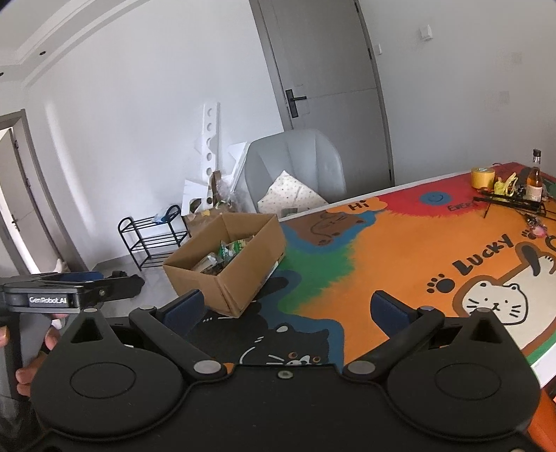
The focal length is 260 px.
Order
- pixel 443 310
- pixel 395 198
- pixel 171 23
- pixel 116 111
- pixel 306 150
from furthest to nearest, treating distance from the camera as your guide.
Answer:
pixel 116 111
pixel 171 23
pixel 306 150
pixel 395 198
pixel 443 310

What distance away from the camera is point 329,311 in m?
0.393

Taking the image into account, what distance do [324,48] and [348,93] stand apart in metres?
0.414

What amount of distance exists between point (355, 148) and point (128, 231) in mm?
2195

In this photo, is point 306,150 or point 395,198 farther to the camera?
point 306,150

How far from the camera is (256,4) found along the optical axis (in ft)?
4.935

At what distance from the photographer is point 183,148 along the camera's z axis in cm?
197.1

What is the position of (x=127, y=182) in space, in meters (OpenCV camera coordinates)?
(-1.340, -0.393, 2.054)

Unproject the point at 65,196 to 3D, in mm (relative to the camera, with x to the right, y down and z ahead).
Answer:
(-2171, -307, 2025)

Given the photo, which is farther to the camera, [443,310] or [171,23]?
[171,23]

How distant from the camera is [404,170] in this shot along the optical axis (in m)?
1.891

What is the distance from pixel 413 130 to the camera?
5.131 feet

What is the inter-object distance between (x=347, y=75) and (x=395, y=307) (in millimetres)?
2147

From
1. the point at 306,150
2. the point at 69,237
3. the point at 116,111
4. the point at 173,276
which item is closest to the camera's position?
the point at 173,276

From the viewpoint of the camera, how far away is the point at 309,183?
4.189 feet

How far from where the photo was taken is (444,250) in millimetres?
431

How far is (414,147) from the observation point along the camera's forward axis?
163.6cm

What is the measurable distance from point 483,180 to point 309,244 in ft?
1.737

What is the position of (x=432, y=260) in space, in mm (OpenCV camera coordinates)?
(282, 62, 418)

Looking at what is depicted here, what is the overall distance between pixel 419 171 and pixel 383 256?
150.2 cm

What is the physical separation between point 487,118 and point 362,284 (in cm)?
105.5

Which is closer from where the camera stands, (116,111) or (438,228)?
(438,228)

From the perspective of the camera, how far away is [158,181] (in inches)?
81.51
